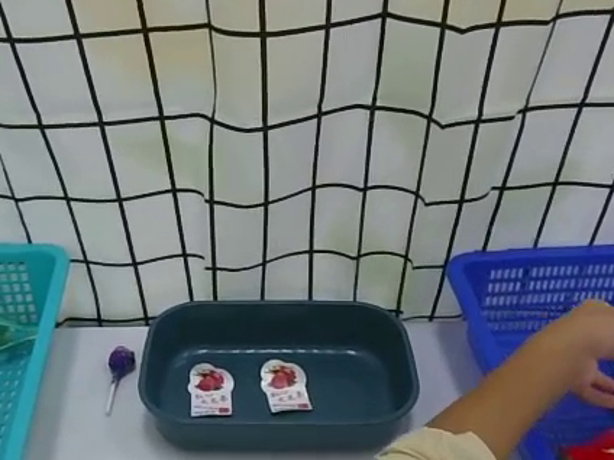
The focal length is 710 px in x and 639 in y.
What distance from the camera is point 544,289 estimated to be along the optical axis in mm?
715

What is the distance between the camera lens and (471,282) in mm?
684

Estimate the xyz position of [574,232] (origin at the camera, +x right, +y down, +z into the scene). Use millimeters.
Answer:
(261, 5, 719)

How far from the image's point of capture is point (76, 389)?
65.0 centimetres

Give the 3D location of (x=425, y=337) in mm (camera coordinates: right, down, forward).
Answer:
(123, 126, 739)

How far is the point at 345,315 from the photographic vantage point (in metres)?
0.740

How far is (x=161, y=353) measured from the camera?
67.5 cm

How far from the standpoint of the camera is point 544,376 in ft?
1.463

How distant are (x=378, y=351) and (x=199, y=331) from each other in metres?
0.181

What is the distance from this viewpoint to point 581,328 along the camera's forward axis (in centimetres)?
48.1

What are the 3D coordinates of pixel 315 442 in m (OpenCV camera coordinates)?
(0.007, 0.213, 0.619)

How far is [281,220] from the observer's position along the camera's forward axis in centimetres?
69.0

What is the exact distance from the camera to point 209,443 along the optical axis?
1.998 feet
